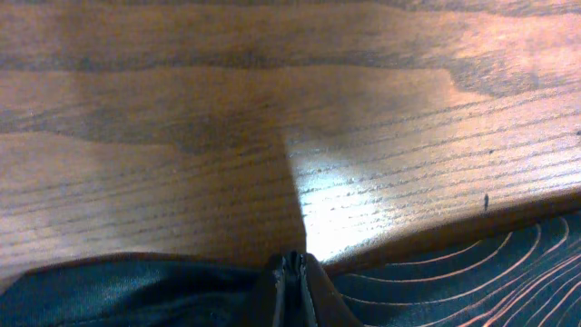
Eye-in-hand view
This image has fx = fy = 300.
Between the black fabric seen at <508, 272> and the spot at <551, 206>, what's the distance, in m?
Approximately 0.029 metres

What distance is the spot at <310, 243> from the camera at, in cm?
Approximately 9.8 centimetres

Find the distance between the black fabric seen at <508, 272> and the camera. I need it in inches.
Approximately 4.1 inches

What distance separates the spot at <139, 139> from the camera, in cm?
Approximately 7.9 centimetres

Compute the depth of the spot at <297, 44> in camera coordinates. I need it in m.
Approximately 0.077 metres

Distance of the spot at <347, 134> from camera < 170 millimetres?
Yes

